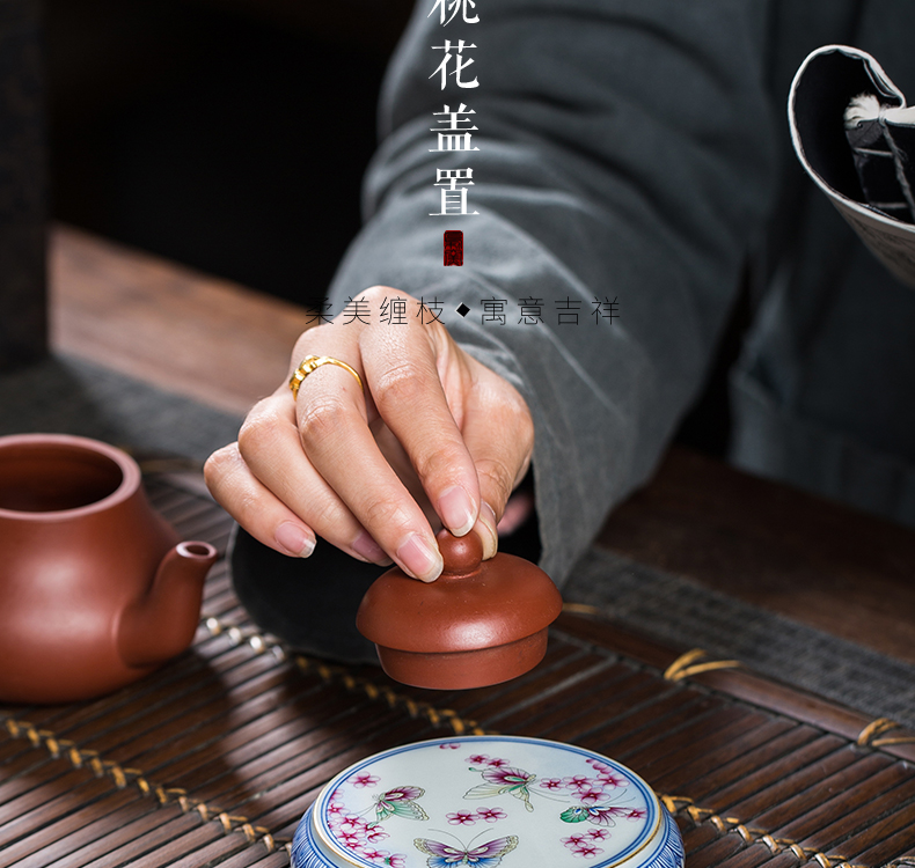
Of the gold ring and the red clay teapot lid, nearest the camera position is the red clay teapot lid.
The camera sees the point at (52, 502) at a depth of 560 millimeters.
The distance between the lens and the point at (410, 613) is 460 millimeters.
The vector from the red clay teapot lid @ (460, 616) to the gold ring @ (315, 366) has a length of 114 millimeters.
